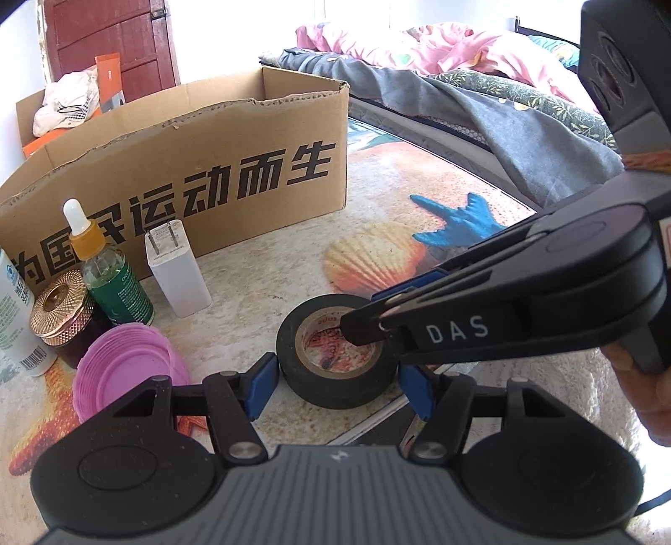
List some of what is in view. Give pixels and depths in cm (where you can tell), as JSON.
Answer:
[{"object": "white bottle", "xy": [13, 315]}, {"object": "bed", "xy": [461, 84], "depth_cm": 43.7}, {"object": "gold-lidded jar", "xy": [59, 310]}, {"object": "black tape roll", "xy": [289, 342], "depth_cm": 15.8}, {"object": "pink lid", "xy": [126, 369], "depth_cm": 15.3}, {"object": "open cardboard box", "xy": [210, 168], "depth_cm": 18.7}]

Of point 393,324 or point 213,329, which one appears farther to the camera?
point 213,329

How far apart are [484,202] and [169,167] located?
0.944 ft

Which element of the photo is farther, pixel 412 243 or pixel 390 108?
pixel 390 108

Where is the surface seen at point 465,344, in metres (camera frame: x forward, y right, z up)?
(0.075, 0.033, -0.015)

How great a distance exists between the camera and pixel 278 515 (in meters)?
0.041

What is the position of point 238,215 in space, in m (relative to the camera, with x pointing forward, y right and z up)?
(0.225, -0.074, 0.054)

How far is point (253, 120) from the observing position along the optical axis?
0.584 ft

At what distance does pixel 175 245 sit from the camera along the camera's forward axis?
0.168 meters

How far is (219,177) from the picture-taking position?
0.195 metres

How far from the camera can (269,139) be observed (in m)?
0.194

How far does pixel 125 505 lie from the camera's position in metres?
0.036

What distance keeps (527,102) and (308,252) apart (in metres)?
0.414

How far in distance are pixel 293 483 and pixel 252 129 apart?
198 mm

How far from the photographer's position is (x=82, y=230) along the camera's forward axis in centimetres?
12.8

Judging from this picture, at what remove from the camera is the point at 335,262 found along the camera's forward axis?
8.86 inches

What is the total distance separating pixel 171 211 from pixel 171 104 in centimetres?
22.1

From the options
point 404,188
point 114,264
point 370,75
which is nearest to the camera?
point 114,264
